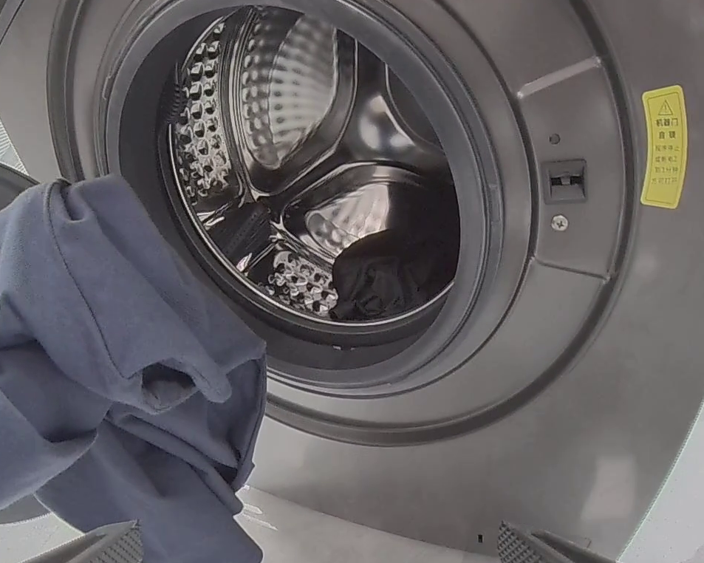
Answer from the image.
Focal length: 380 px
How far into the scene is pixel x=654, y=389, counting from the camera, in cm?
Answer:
It's 20.4 cm away.
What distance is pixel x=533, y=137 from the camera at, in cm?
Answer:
About 17.7 cm.
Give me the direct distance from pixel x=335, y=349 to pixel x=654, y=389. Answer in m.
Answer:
Close to 0.265 m.
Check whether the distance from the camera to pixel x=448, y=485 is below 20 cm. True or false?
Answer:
false
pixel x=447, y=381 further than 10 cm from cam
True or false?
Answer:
true
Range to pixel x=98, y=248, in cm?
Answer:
Its depth is about 12.7 cm.
